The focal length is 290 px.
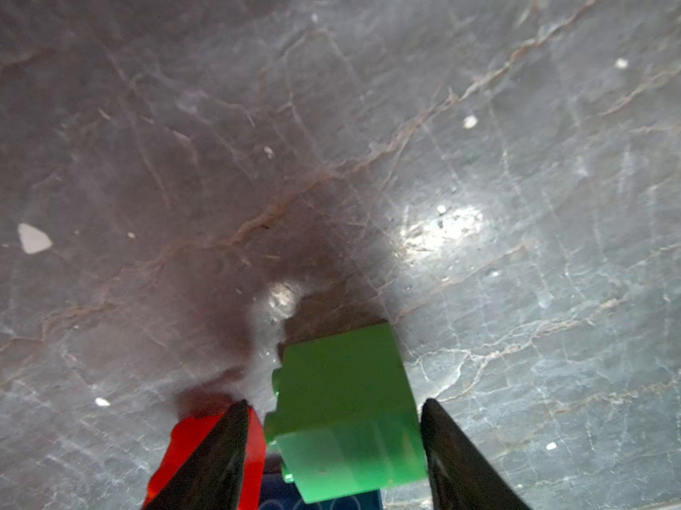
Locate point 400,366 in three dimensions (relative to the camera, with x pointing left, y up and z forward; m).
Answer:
(-0.018, -0.031, 0.085)

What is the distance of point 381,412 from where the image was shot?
75mm

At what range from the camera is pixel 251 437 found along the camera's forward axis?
0.108 m

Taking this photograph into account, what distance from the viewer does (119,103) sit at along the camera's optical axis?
0.224 ft

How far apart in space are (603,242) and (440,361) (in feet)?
0.213

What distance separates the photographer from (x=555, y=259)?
3.76 inches

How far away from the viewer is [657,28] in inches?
2.77

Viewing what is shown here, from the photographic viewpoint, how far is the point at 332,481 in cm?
8.4

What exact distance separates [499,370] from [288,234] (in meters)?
0.097

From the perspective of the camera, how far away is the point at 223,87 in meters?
0.069

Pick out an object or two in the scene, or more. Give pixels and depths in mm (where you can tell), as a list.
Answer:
- green brick (340, 379): 86 mm
- red brick (187, 445)

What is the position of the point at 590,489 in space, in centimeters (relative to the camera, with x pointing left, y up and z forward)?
(-13.4, -11.7, 15.7)

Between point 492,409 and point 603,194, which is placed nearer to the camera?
point 603,194

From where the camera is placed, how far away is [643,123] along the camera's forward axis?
0.260ft

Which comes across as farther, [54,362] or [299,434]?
[54,362]

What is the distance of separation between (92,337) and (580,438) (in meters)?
0.208

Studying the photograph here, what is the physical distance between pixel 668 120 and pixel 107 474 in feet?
0.771
